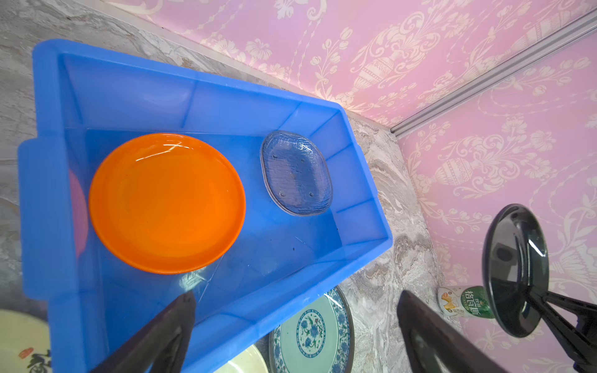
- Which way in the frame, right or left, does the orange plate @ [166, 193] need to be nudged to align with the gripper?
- right
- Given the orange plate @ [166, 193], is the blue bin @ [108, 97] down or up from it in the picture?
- up
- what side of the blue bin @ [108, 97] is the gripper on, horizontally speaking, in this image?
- right
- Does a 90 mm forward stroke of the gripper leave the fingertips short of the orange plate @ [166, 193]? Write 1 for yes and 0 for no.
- 1
